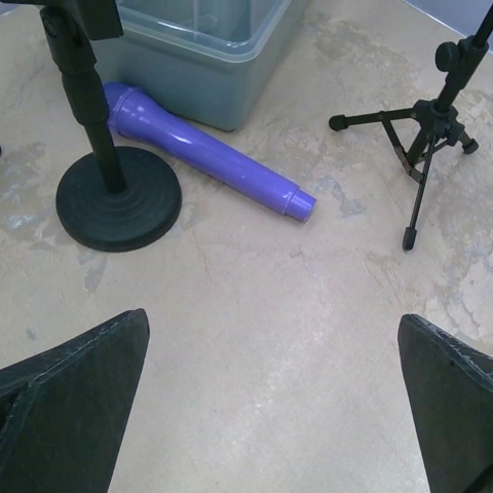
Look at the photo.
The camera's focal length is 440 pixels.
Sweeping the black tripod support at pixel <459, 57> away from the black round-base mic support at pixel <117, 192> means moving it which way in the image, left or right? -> right
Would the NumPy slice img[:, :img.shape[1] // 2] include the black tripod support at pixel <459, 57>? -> no
